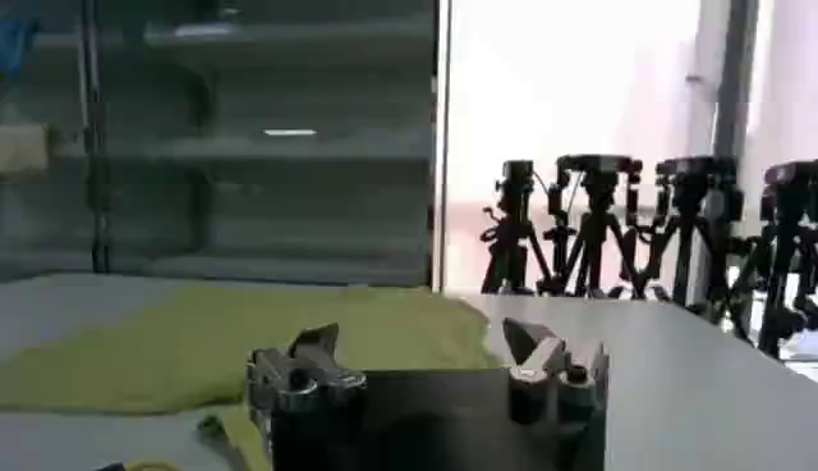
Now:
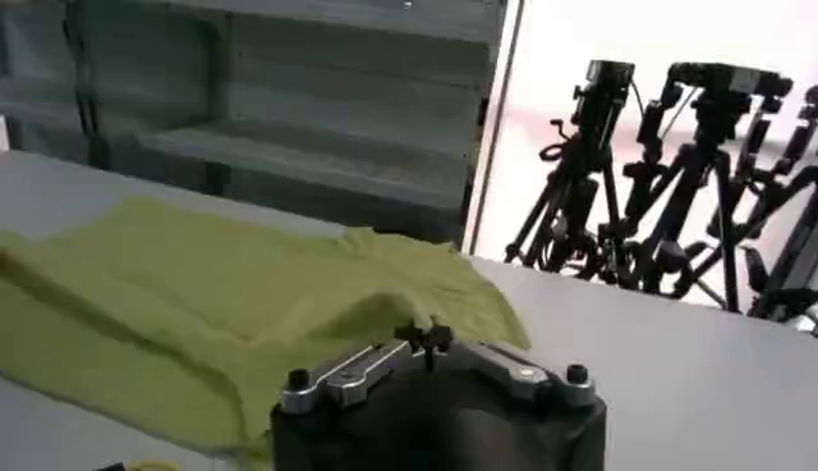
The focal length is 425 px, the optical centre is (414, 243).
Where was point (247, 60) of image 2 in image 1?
[228, 196]
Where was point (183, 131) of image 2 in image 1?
[177, 258]
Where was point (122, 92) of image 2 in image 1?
[128, 231]
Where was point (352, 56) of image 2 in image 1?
[318, 183]
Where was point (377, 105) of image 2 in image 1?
[343, 218]
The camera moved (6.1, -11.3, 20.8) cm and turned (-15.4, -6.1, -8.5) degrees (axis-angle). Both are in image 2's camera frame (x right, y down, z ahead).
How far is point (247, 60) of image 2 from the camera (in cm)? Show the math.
Same point in image 1: (228, 196)
Lens distortion: small
Without the rotation = (228, 196) rotated by (15.4, 6.1, 8.5) degrees = (286, 53)
Parallax in x = 286 − 247 = 39 px
Pixels from centre = 286 − 414 = -128 px
Depth = (focal length × move right − pixels from centre × move ahead) / parallax = (425 × 6.1 − (-128) × 20.8) / 39 = (2592.5 − (-2662.4)) / 39 = 5254.9 / 39 = 134.7 cm
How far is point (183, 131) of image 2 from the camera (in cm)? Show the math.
Same point in image 1: (177, 258)
Lens distortion: small
Without the rotation = (177, 258) rotated by (15.4, 6.1, 8.5) degrees = (235, 113)
Parallax in x = 235 − 183 = 52 px
Pixels from centre = 235 − 414 = -179 px
Depth = (focal length × move right − pixels from centre × move ahead) / parallax = (425 × 6.1 − (-179) × 20.8) / 52 = (2592.5 − (-3723.2)) / 52 = 6315.7 / 52 = 121.5 cm
